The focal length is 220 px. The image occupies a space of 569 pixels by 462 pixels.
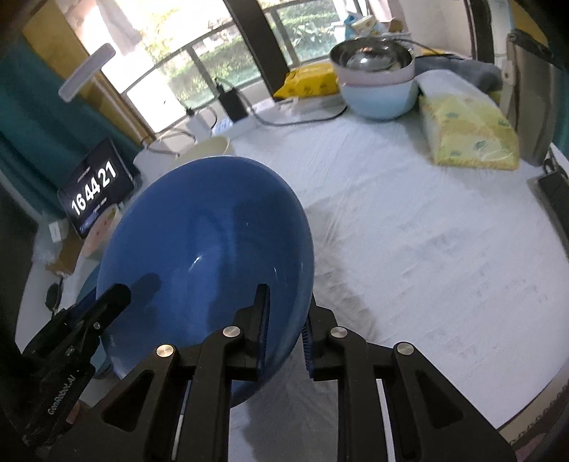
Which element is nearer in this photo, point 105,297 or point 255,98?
point 105,297

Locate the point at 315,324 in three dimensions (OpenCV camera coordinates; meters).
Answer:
(0.014, 0.037, 0.082)

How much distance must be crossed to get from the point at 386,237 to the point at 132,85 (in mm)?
2237

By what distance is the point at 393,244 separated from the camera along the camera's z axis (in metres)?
0.17

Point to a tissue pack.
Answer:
[466, 139]

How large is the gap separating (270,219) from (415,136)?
22.4 centimetres

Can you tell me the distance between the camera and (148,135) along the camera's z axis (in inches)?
17.36

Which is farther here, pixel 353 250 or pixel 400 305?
pixel 353 250

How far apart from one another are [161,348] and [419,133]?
325mm

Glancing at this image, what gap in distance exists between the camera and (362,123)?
0.908 feet

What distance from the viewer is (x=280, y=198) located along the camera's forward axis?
12.8 centimetres

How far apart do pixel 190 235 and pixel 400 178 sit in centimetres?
21.1

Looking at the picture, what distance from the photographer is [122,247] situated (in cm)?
14.7

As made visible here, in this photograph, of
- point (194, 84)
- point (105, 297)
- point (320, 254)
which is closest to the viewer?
point (105, 297)

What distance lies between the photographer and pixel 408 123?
0.24m

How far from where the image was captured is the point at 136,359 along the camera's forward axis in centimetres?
11.1

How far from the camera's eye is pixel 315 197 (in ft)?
0.75

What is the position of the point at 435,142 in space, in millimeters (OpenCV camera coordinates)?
(162, -95, 174)
